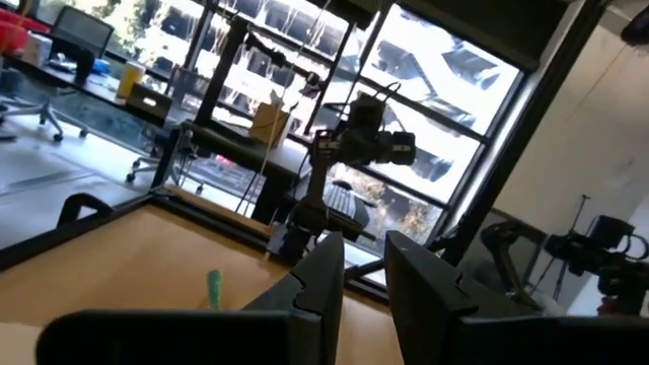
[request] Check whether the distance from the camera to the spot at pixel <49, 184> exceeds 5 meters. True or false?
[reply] false
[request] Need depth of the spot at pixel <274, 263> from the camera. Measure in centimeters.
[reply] 80.0
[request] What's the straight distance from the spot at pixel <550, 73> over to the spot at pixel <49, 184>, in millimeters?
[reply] 2602
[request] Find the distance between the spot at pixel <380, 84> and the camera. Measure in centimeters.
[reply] 304.0
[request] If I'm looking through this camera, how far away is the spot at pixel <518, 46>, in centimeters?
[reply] 261.8
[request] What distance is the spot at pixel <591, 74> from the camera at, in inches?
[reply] 98.2
